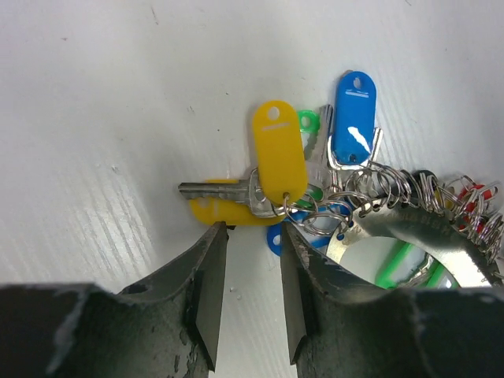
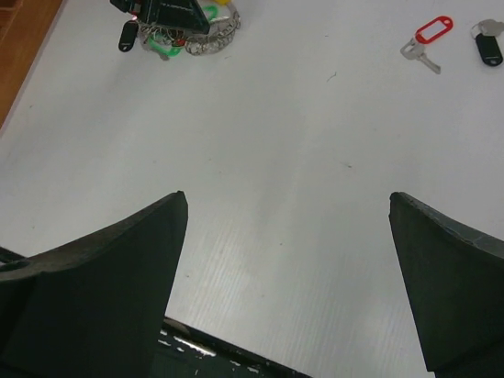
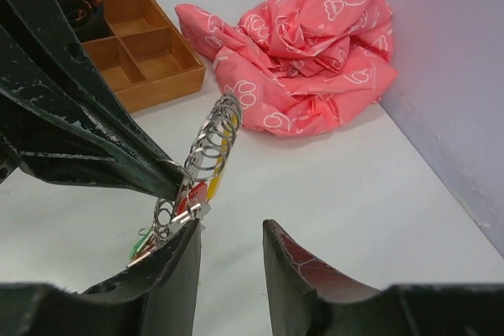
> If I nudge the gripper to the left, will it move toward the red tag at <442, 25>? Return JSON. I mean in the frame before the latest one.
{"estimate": false}
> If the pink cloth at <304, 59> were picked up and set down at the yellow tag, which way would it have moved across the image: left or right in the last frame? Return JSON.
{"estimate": "left"}
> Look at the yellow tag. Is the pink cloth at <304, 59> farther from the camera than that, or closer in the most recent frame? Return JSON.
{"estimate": "farther"}
